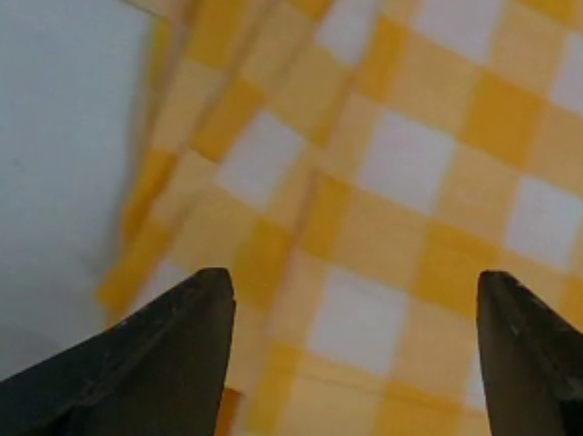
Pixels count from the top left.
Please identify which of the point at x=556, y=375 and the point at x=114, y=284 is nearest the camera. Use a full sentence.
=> Weighing the point at x=556, y=375 against the point at x=114, y=284 for camera distance, the nearer is the point at x=556, y=375.
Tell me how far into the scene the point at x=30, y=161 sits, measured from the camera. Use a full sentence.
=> The camera sees the point at x=30, y=161 at a depth of 21.2 cm.
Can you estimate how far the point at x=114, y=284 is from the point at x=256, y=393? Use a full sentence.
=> The distance from the point at x=256, y=393 to the point at x=114, y=284 is 4.9 cm.
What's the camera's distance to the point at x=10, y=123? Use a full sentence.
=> From the look of it, the point at x=10, y=123 is 21.1 cm from the camera.
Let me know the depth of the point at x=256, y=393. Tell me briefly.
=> The point at x=256, y=393 is at a depth of 21.9 cm.
